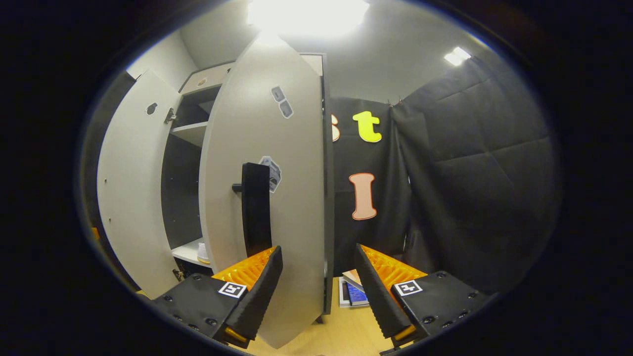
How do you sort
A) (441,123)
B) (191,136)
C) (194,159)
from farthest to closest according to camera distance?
(441,123), (194,159), (191,136)

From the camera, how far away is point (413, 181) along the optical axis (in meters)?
0.831

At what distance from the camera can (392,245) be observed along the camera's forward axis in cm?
87.9

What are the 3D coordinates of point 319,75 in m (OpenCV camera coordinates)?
(0.006, -0.357, 0.367)

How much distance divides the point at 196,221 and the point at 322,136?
0.590 m

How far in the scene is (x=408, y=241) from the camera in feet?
2.742

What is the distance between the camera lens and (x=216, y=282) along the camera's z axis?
0.201 feet

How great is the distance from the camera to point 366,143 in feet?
3.166

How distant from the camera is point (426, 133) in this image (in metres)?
0.700

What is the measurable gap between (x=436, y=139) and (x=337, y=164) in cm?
60.6

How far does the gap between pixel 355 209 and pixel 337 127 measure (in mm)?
600

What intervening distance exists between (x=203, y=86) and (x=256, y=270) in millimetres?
580

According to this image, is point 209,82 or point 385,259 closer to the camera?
point 385,259

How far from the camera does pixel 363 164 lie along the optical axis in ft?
3.104

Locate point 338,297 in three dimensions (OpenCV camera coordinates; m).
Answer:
(0.095, 0.613, 0.549)

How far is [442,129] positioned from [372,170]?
1.718 feet

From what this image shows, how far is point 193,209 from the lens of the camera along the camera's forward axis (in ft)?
1.519

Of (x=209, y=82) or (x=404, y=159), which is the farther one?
(x=404, y=159)

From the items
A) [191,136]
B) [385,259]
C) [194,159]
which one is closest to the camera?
[385,259]

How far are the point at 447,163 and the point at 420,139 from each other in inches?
9.90

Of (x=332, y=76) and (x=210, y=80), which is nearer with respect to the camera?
(x=210, y=80)

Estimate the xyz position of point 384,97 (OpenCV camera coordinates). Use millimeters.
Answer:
(526, -760, 1010)

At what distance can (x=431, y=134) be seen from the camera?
2.172 ft
